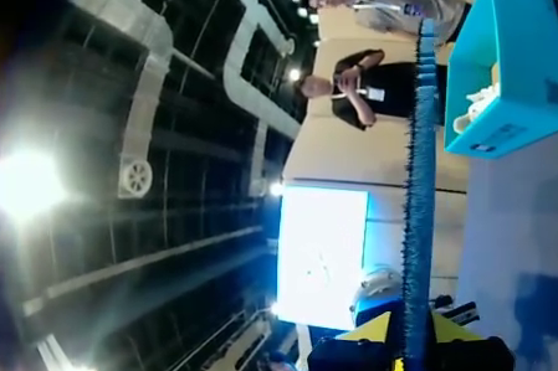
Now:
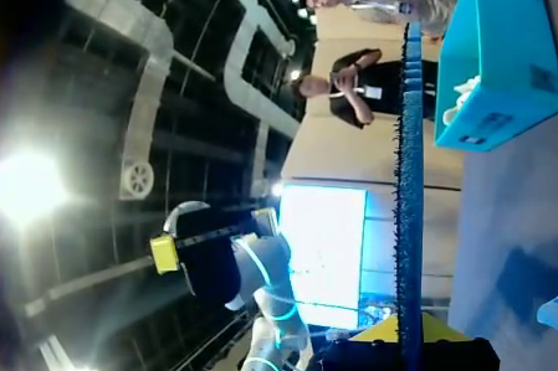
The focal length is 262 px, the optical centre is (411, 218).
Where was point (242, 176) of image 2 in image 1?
[241, 175]
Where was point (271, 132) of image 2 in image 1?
[270, 131]
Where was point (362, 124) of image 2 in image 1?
[364, 126]
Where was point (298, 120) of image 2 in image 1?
[298, 120]
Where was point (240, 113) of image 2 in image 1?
[239, 112]
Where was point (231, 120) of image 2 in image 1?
[230, 119]
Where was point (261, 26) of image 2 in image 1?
[261, 25]
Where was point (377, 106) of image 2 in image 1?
[379, 107]
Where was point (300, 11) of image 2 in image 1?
[300, 10]
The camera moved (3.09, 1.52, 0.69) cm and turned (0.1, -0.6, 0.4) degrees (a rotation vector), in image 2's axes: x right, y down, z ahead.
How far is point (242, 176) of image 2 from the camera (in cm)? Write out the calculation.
Match in image 1: (241, 175)
Lens distortion: too large to triangulate
Depth ≈ 479.2 cm
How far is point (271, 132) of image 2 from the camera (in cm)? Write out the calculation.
Match in image 1: (270, 131)
Lens distortion: too large to triangulate
Depth ≈ 527.3 cm
